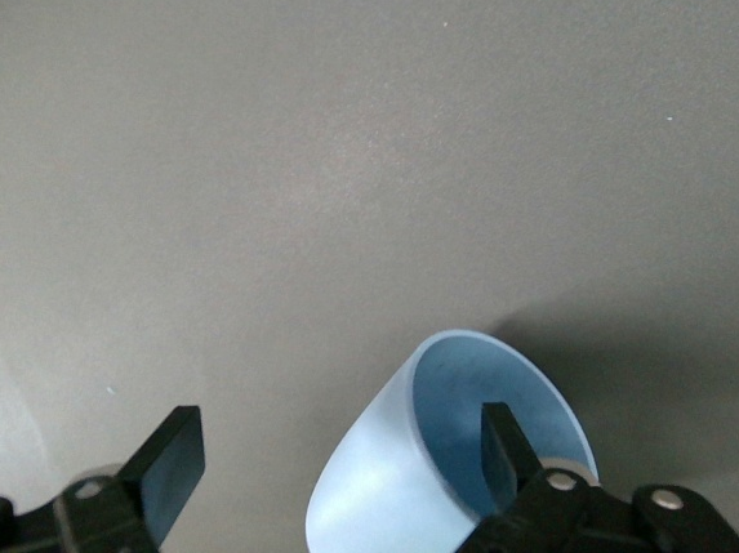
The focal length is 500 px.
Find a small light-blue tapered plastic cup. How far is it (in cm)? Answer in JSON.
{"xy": [401, 487], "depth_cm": 14.1}
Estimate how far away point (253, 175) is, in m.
0.250
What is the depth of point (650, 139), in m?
0.163
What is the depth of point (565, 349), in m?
0.191
